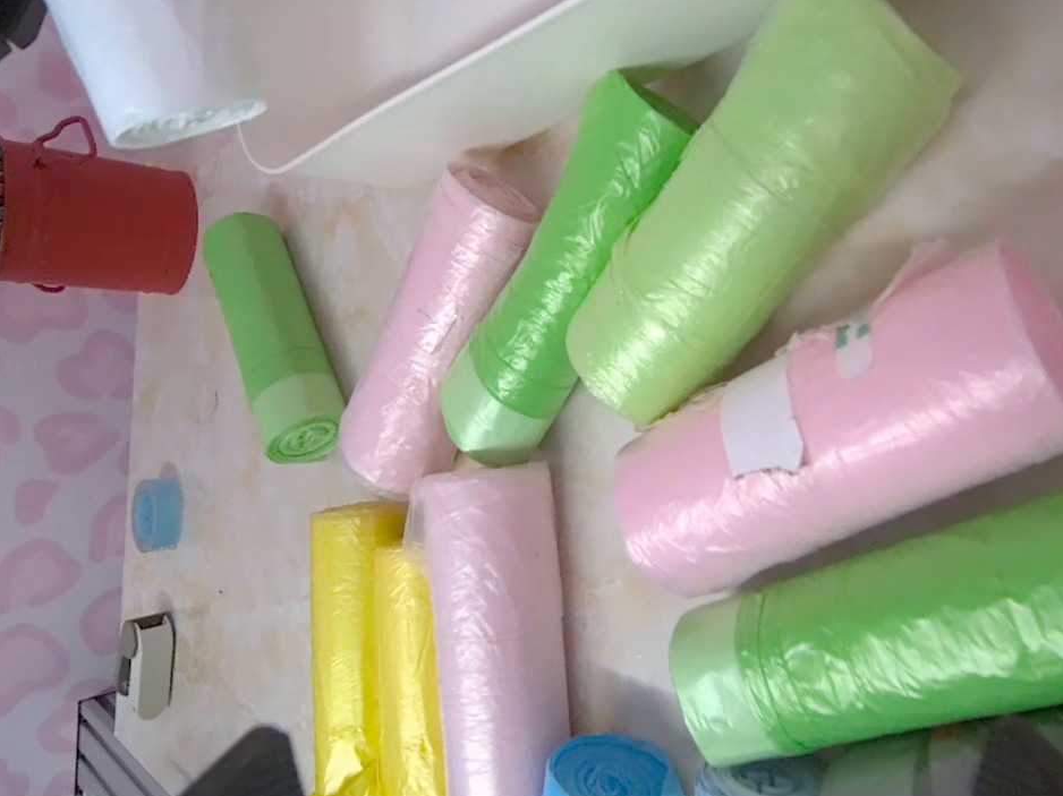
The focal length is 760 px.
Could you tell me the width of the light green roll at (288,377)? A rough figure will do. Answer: Around 5 cm.
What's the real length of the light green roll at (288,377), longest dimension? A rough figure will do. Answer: Around 15 cm.
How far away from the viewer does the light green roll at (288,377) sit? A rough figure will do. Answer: Around 41 cm.
